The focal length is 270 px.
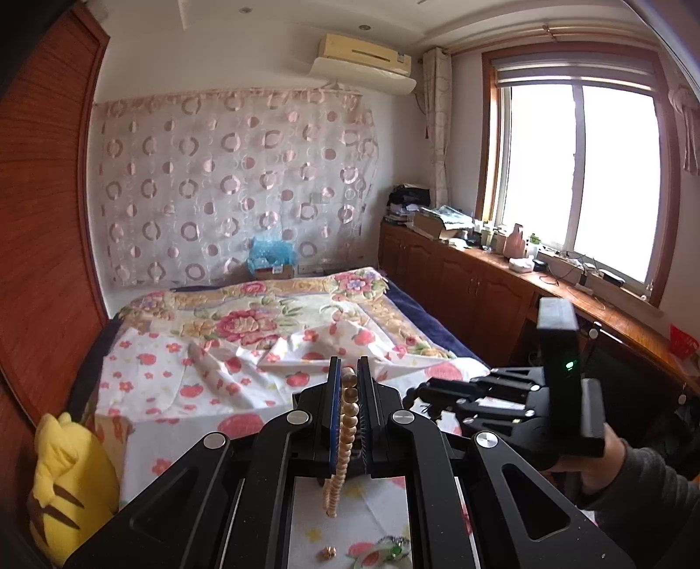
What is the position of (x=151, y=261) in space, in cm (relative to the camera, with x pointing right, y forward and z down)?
(-151.8, 163.8, -28.1)

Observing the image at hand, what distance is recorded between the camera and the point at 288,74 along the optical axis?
1.496 metres

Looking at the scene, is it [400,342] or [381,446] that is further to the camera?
[400,342]

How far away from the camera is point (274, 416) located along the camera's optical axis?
1.244 ft

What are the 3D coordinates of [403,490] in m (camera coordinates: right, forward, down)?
(0.069, 0.278, 0.248)

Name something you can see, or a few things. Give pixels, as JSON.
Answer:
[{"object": "cream pearl necklace", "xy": [339, 464]}, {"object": "green bangle", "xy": [390, 554]}]

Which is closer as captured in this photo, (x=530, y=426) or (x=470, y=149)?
(x=530, y=426)

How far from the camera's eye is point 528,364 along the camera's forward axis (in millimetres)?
1391

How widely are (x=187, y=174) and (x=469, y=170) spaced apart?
2142 mm

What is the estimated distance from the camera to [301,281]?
57.85 inches

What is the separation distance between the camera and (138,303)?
3.450 feet

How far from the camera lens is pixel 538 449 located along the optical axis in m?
0.124

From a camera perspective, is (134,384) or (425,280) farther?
(425,280)

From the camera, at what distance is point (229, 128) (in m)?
1.514

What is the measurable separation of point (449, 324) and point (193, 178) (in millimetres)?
2090

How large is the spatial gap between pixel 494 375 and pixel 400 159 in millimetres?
2351

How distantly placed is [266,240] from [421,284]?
4.114ft

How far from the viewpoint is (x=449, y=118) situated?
70.48 inches
